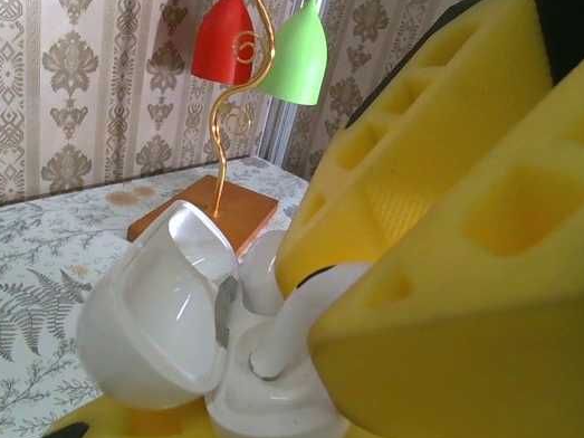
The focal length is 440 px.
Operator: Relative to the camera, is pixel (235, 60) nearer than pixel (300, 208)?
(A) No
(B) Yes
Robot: (A) No
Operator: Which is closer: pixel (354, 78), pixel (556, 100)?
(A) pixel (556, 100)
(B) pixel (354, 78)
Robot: (A) pixel (556, 100)
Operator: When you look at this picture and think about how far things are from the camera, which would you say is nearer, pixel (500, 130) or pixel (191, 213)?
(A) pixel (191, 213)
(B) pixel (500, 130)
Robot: (B) pixel (500, 130)
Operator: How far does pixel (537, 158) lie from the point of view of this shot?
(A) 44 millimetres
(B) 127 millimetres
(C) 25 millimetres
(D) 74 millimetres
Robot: (A) 44 millimetres
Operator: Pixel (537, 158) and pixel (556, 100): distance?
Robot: 9 millimetres
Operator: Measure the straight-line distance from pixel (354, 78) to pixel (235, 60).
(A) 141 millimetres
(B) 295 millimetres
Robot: (B) 295 millimetres
